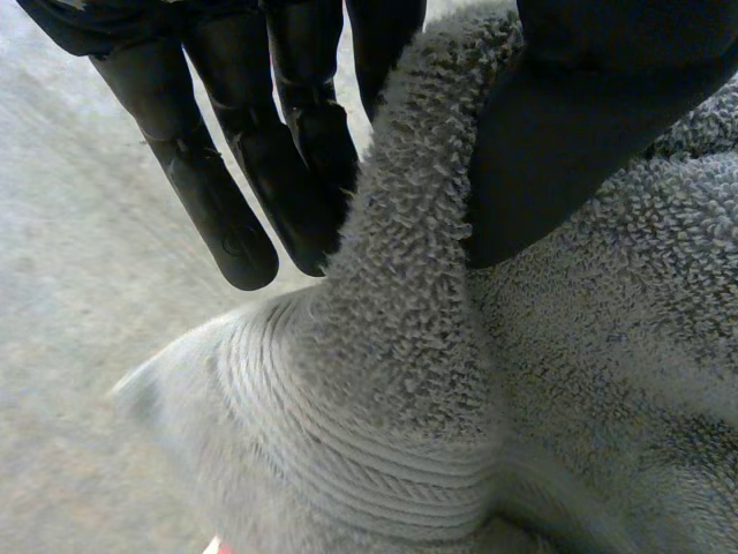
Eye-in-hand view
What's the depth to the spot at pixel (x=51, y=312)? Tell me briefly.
The range from the camera to the spot at pixel (x=51, y=312) is 0.548 meters.
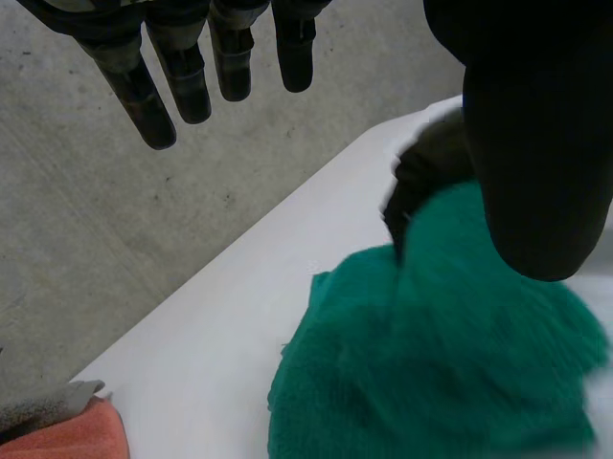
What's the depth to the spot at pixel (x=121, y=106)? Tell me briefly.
The range from the camera to the spot at pixel (x=121, y=106) is 0.623 meters.
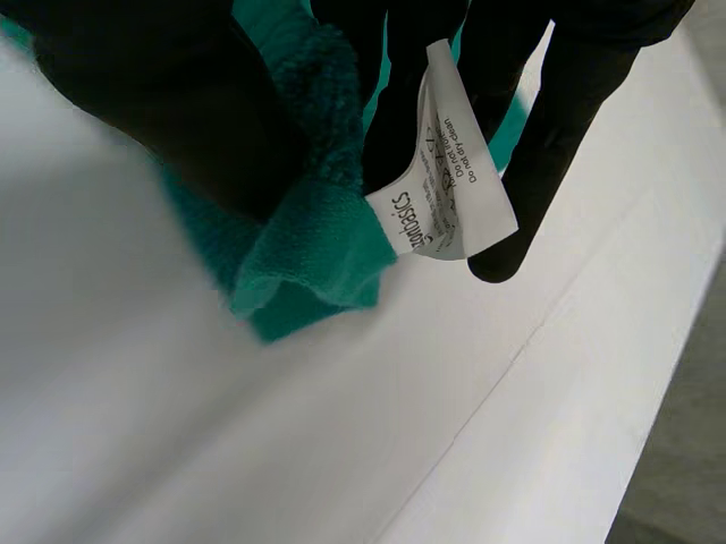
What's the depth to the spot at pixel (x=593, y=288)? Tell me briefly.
The range from the camera to the spot at pixel (x=593, y=288) is 0.307 meters.
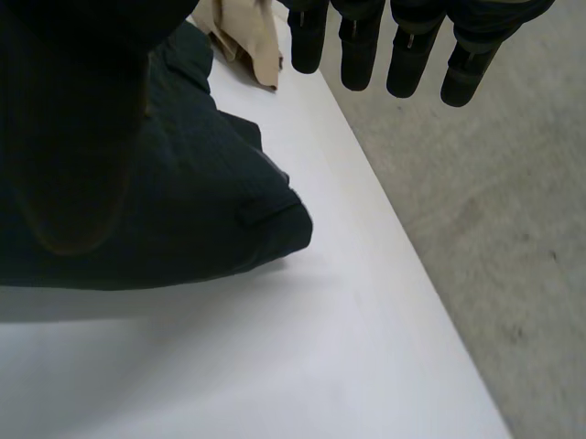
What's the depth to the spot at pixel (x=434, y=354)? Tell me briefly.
The range from the camera to the spot at pixel (x=434, y=354) is 0.442 meters.
